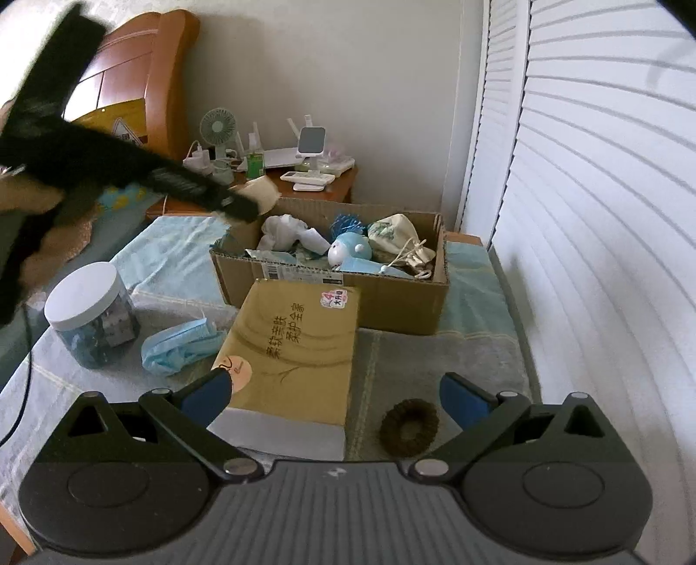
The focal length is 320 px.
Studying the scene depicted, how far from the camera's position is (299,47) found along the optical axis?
74.0cm

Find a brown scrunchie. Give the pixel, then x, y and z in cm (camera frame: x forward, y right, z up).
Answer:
[409, 428], at (22.4, 5.4, -9.7)

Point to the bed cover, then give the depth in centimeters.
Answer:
(444, 361), 27.8 centimeters

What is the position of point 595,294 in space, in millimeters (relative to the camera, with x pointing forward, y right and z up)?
(195, 203, 3)

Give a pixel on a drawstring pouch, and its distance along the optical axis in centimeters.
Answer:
(398, 237), 34.3 centimeters

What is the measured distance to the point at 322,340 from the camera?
225mm

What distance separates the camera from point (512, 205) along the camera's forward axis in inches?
15.84

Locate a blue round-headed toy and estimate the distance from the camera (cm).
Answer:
[350, 252], 34.2 cm

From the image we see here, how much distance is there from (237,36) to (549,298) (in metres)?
1.067

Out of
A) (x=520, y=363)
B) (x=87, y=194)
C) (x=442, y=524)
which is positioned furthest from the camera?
(x=520, y=363)

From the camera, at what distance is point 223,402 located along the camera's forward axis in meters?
0.118

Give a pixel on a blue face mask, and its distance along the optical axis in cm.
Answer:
[179,346], 25.8 cm

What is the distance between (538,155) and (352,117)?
0.694m

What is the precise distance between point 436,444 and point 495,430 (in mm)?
172

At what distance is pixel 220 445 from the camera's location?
0.061 m

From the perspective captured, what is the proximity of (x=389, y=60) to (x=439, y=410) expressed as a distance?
0.910 m

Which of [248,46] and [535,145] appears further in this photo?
[248,46]

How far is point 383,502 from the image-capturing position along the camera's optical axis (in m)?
0.045

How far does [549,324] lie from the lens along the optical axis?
10.61 inches

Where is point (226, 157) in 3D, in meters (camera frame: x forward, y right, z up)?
(0.786, -0.298, 0.384)

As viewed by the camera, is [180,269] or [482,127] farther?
[482,127]

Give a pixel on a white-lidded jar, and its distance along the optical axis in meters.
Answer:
(89, 311), 0.238 meters

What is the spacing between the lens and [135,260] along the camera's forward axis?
1.384ft
